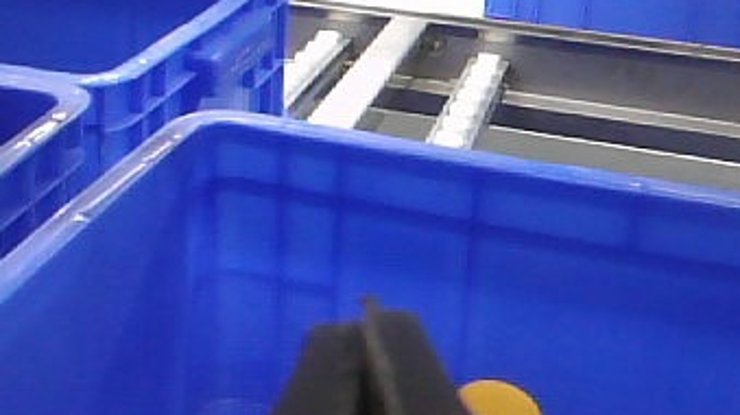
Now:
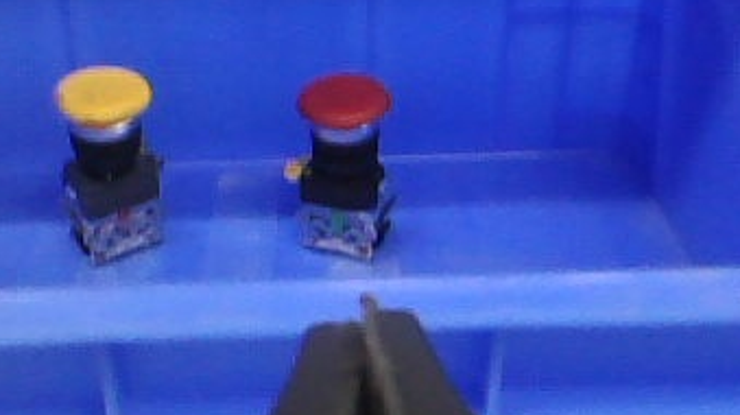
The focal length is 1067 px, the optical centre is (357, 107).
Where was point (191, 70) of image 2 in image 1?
[575, 383]
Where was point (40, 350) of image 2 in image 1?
out of view
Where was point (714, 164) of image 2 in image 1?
out of view
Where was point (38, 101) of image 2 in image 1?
hidden
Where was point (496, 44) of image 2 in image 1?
out of view
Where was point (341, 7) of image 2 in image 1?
out of view
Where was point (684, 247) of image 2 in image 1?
out of view
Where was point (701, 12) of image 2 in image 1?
out of view
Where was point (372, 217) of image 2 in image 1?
out of view
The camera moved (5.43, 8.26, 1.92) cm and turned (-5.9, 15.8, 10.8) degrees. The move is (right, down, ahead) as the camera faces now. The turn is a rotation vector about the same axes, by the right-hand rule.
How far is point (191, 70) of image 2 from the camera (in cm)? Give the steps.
Same point in image 1: (575, 383)
Lens distortion: small
Corrected for the turn = (575, 383) rotated by (5.9, -15.8, -10.8) degrees = (313, 247)
Disparity in y = 247 − 70 = 177 px
Pixels from centre = 247 − 107 = 140 px
Depth = (focal length × move down − pixels from centre × move ahead) / disparity = (1067 × 8.26 − 140 × 1.92) / 177 = (8813.42 − 268.8) / 177 = 8544.62 / 177 = 48.3 cm
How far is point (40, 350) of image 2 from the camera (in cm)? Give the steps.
Same point in image 1: out of view, so can't triangulate
Depth ≈ 17.7 cm
